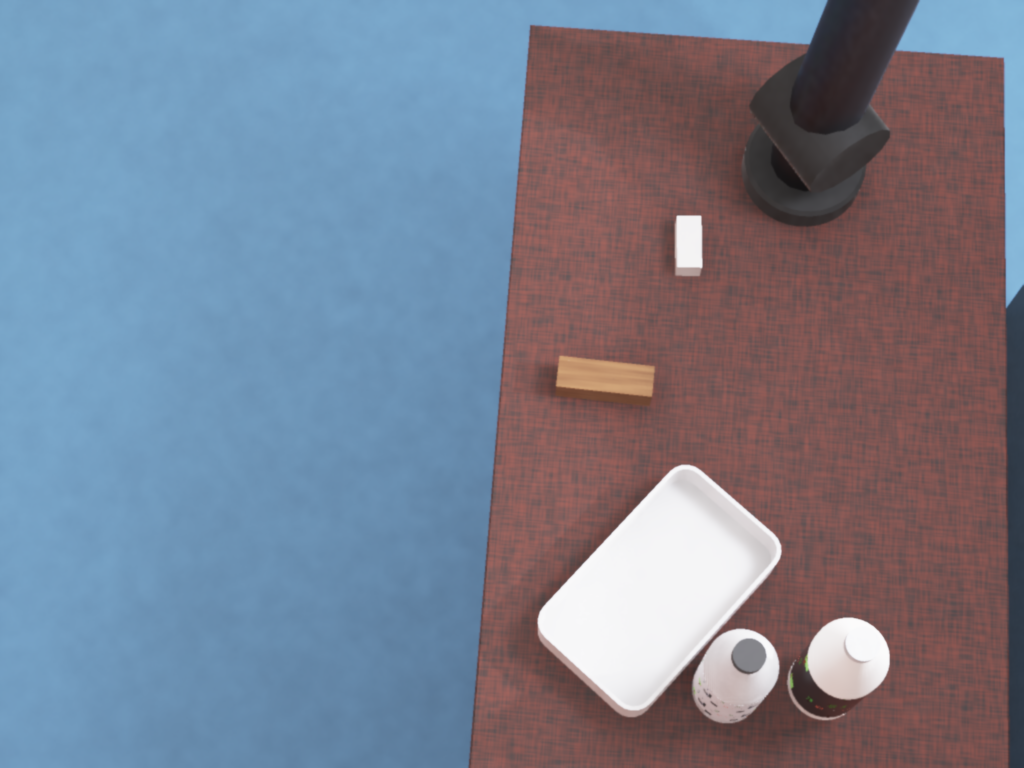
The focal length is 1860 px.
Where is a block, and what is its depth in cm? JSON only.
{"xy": [688, 246], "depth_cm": 192.4}
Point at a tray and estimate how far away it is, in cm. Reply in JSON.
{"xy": [658, 590], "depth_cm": 183.2}
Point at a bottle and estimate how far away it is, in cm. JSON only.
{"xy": [838, 669], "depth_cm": 163.6}
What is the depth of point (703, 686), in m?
1.718
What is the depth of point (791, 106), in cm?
182.1
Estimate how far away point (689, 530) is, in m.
1.851
